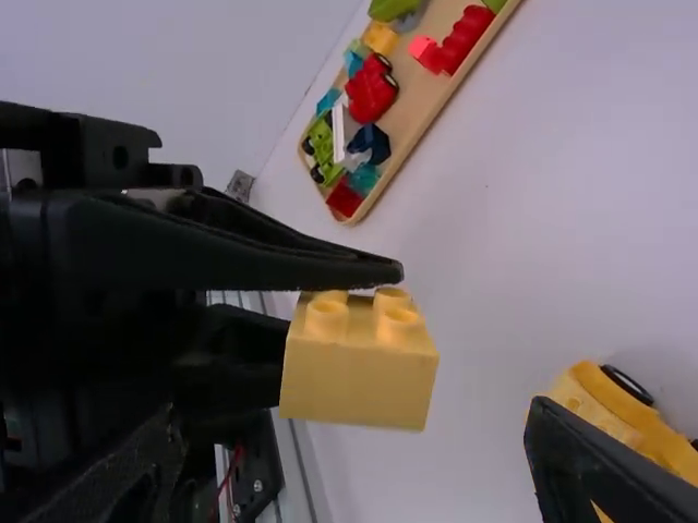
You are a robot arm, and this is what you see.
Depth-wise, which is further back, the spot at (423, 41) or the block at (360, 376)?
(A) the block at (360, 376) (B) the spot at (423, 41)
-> (B) the spot at (423, 41)
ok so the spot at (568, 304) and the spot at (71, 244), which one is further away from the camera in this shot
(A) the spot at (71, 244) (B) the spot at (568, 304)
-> (B) the spot at (568, 304)
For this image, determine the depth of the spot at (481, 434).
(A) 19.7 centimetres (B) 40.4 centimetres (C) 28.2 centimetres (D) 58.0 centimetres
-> (C) 28.2 centimetres
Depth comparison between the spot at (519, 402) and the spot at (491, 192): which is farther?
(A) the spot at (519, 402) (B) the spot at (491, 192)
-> (B) the spot at (491, 192)
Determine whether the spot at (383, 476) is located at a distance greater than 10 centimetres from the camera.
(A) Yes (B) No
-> (A) Yes
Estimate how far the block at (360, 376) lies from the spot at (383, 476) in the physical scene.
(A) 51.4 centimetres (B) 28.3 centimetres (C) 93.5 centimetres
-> (B) 28.3 centimetres
